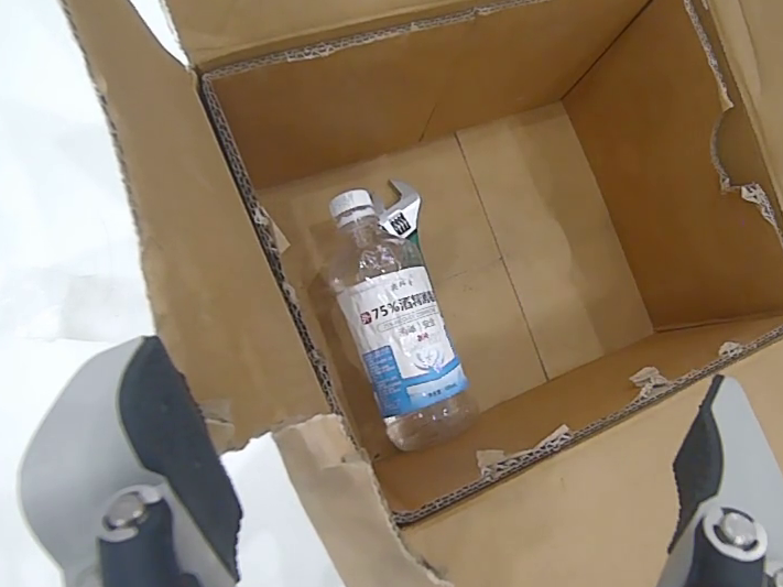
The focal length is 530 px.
Q1. How wide does the hand have to open to take the blue-and-white label at column 397, row 324 in metres? No need to be exact. Number only.
A1. 0.06

Q2. I need the length of the blue-and-white label at column 397, row 324. Report lengths in metres. No need to be exact. Number only.
A2. 0.09

Q3. How far from the camera would you say the blue-and-white label at column 397, row 324 is in metres? No need to be exact. Number only.
A3. 0.35

